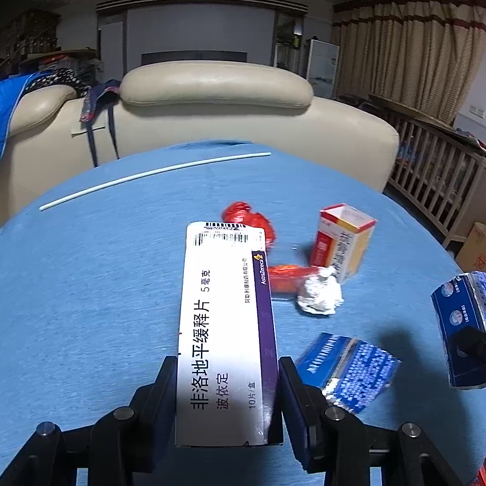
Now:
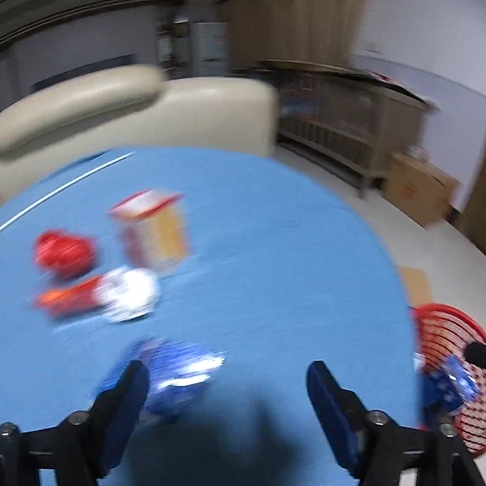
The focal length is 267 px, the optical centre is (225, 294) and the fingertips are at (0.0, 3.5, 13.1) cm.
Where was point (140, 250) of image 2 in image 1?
[328, 256]
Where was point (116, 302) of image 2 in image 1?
[316, 295]
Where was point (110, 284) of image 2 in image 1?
[317, 278]
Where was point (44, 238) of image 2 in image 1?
[235, 207]
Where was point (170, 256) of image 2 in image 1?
[347, 269]
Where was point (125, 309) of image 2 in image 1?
[321, 304]
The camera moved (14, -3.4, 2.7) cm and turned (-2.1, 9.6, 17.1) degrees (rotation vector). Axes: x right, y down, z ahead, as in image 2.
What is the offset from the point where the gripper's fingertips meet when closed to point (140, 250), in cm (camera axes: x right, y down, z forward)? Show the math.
In image 1: (328, 256)
Lens distortion: too large to triangulate
Depth ≈ 25.1 cm
Right of the camera ≈ -8.3 cm
Down from the camera ≈ -4.4 cm
From the fingertips = (right, down, depth) - fingertips = (-8.3, -4.4, 25.1) - (0.0, 3.5, 13.1) = (-8.3, -7.9, 12.0) cm
Between the fingers? no
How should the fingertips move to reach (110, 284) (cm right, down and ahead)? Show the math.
In image 1: (317, 278)
Lens distortion: too large to triangulate
Depth ≈ 22.1 cm
Right of the camera ≈ -10.2 cm
Down from the camera ≈ -0.9 cm
From the fingertips = (right, down, depth) - fingertips = (-10.2, -0.9, 22.1) - (0.0, 3.5, 13.1) = (-10.2, -4.4, 9.0) cm
Between the fingers? no
